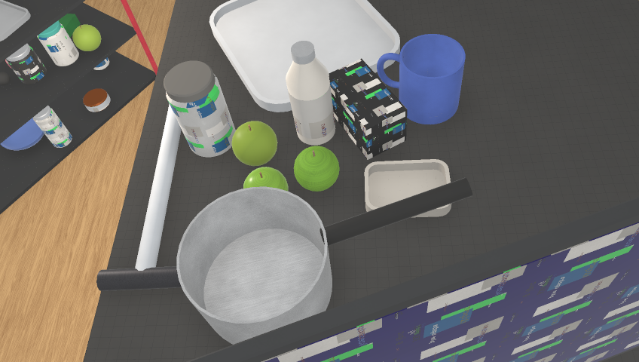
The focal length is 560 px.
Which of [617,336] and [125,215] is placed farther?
[125,215]

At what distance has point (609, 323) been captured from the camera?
0.395 m

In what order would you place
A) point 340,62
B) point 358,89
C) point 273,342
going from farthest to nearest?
point 340,62
point 358,89
point 273,342

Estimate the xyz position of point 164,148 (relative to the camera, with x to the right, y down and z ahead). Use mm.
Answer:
(-226, -47, 810)

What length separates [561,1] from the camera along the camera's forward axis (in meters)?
0.938

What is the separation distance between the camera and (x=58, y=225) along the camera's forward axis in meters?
1.663

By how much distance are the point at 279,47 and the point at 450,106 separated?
0.317 m

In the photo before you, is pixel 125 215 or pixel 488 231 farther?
pixel 125 215

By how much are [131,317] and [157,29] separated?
1.681m

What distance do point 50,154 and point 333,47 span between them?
1.274 m

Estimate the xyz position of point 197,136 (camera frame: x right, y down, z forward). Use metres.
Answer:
(-0.171, -0.063, 0.778)

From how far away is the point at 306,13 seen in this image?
0.986 meters

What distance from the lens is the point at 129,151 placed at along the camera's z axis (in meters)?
1.803

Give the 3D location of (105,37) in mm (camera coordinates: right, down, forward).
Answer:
(-697, -468, 1813)

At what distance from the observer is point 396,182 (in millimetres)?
760

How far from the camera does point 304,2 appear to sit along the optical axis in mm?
1004

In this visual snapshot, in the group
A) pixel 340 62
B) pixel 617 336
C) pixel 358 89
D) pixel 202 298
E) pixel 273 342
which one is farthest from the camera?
pixel 340 62

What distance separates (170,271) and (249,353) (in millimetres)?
495

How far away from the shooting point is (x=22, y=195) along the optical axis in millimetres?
1744

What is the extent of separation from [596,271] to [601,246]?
0.034 meters

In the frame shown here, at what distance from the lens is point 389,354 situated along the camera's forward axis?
281 millimetres

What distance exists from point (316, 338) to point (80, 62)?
1753 mm
